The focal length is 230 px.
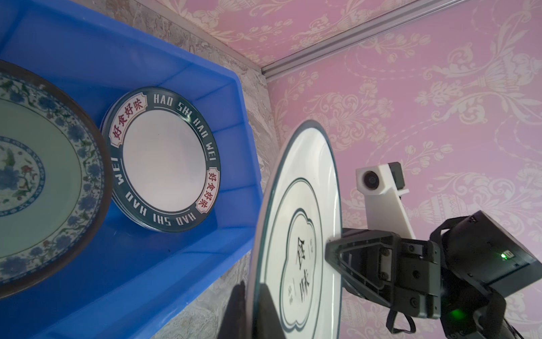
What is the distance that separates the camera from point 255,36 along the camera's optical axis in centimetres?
56.1

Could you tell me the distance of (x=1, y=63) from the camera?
0.473ft

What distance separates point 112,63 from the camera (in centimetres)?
21.8

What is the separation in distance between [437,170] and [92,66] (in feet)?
2.41

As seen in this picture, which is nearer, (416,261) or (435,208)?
(416,261)

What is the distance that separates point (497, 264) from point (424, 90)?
0.49m

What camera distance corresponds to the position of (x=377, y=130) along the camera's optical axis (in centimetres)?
66.5

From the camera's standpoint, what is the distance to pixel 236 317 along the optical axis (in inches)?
2.88

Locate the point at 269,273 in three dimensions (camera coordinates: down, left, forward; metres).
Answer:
(0.048, 0.001, 0.112)

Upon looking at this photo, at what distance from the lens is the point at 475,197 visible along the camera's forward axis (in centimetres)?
59.5

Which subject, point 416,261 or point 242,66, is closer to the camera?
point 416,261

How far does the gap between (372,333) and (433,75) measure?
70.3 cm

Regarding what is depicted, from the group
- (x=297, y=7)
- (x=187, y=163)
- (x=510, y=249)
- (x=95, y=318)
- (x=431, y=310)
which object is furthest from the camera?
(x=297, y=7)

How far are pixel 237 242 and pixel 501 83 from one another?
678 mm

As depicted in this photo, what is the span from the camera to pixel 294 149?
0.13 m

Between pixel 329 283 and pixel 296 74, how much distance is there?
0.65m

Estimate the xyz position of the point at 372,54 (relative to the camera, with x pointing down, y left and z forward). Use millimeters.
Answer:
(-300, -278, 650)

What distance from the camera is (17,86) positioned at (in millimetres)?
156

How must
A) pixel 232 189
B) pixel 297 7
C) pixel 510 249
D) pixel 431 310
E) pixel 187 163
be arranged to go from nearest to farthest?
pixel 431 310 < pixel 510 249 < pixel 187 163 < pixel 232 189 < pixel 297 7

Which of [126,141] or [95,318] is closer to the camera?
[95,318]

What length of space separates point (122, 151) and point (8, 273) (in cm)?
13.3

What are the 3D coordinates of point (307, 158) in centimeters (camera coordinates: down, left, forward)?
(-0.7, -2.4, 15.5)

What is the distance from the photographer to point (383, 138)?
0.66 m
